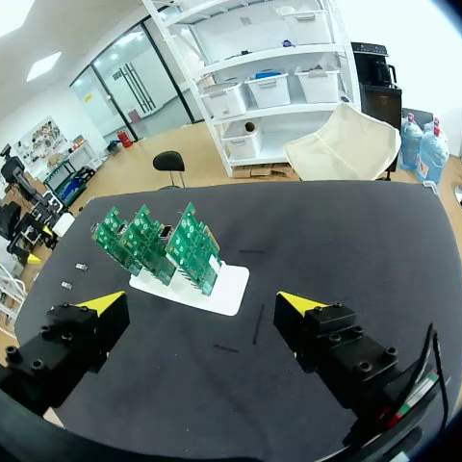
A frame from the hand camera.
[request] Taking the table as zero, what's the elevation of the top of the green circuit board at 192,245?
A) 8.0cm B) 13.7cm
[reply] B)
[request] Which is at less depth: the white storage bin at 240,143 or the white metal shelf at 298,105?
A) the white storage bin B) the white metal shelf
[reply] B)
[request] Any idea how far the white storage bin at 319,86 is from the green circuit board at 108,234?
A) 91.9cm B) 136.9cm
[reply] B)
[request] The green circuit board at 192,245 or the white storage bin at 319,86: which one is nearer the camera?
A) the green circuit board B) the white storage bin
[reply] A)
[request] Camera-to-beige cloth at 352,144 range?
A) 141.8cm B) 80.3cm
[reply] B)
